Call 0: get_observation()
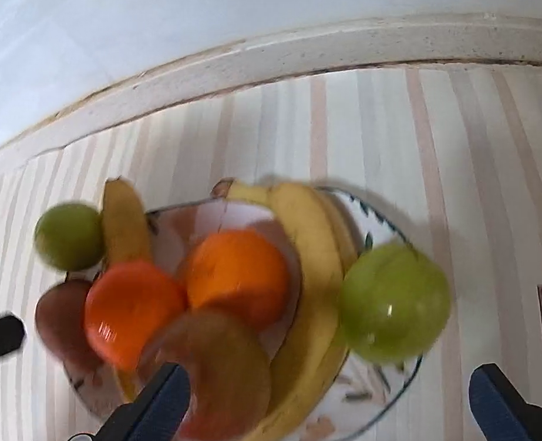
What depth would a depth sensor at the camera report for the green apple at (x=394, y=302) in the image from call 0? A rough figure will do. 147 mm
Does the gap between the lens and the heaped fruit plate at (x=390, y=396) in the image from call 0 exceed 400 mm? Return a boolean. false
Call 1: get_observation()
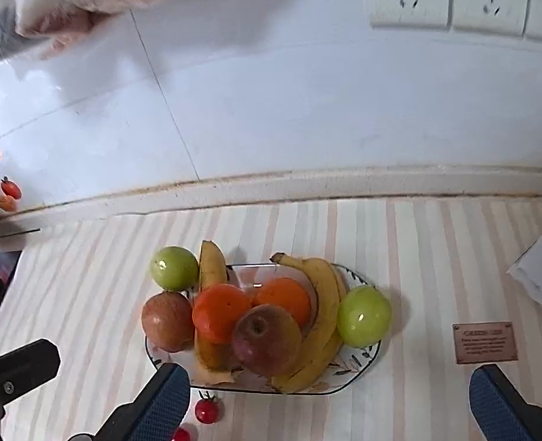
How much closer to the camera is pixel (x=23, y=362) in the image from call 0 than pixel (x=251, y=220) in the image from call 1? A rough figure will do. 239 mm
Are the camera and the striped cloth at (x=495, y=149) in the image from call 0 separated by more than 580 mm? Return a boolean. false
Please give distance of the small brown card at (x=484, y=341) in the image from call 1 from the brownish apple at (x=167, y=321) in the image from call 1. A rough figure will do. 352 mm
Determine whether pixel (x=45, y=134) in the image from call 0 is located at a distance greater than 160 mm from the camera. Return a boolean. true
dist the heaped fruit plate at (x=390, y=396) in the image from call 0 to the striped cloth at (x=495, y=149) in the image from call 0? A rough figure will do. 196 mm
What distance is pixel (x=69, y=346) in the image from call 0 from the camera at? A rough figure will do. 209 mm
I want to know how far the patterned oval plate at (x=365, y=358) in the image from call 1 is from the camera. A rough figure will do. 337 mm
